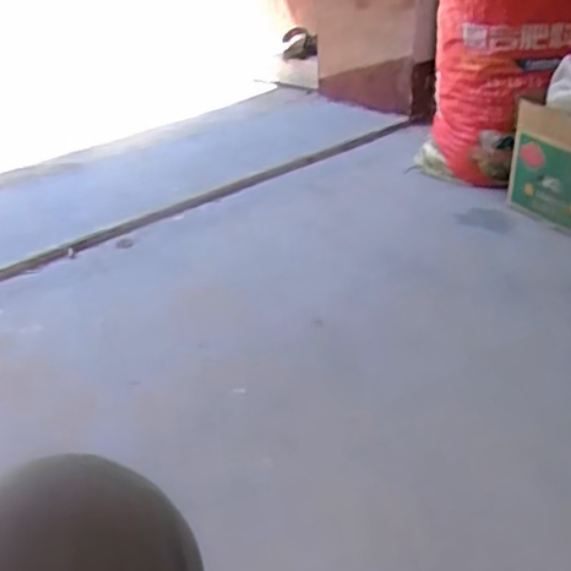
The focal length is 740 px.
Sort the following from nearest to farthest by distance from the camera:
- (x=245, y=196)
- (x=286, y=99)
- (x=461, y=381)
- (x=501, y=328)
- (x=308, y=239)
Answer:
(x=461, y=381) < (x=501, y=328) < (x=308, y=239) < (x=245, y=196) < (x=286, y=99)

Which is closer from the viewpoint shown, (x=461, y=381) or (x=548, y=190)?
(x=461, y=381)

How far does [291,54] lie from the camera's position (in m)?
2.741

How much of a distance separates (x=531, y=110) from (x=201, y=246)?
806 millimetres

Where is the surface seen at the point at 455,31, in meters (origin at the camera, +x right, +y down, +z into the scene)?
(0.405, -0.607, 1.746)

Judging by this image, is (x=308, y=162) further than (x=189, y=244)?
Yes

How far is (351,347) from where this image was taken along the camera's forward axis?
1.265m

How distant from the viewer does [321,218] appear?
1.799 meters

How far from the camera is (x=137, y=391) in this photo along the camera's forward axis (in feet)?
4.002

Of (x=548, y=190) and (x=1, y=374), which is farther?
(x=548, y=190)

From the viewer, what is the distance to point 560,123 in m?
1.574

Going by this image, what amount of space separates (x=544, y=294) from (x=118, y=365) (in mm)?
790

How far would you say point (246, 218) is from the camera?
72.34 inches

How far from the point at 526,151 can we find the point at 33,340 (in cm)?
114.2

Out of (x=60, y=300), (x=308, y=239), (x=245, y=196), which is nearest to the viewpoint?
(x=60, y=300)

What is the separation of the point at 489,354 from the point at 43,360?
0.764 meters

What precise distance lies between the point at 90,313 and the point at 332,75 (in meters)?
1.635

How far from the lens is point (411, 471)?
1.014 m

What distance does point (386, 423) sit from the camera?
3.558ft

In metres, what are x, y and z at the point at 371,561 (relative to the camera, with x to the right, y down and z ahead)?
(0.107, 0.342, 0.929)

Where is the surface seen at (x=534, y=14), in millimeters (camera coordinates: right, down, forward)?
(567, -618, 1658)

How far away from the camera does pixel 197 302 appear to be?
1499mm

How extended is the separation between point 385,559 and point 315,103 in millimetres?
1978
